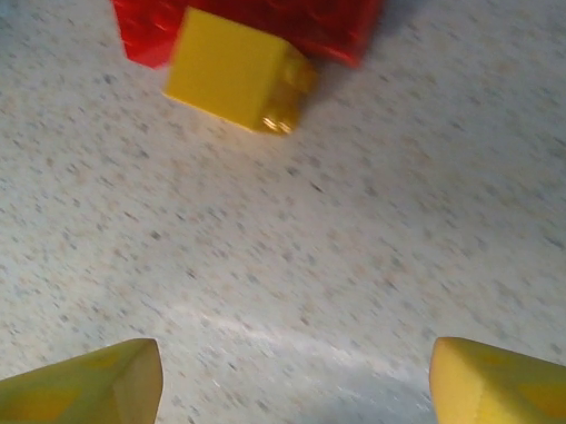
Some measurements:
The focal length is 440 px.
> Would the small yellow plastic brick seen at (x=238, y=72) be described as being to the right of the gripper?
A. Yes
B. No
B. No
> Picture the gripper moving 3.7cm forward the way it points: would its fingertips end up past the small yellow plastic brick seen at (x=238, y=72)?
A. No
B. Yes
A. No
